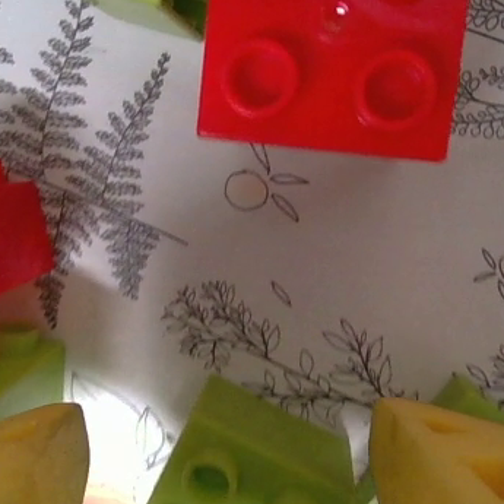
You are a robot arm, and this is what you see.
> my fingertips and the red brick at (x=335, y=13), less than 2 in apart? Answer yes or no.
No.
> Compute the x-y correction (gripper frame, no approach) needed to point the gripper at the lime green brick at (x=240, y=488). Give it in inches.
0.1 in to the right, 0.5 in down.
